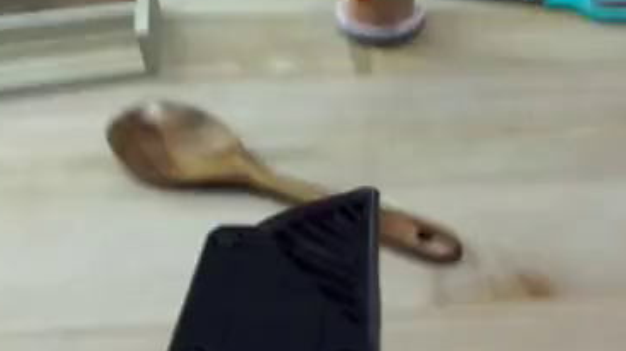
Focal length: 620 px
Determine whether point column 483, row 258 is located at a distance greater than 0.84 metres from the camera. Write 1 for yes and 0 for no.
0
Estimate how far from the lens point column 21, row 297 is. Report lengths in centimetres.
around 38.4 centimetres
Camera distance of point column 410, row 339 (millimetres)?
around 347 millimetres
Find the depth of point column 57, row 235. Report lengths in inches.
around 16.3 inches
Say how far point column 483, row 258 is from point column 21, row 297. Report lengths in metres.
around 0.274 metres
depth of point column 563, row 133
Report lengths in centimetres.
around 45.0 centimetres
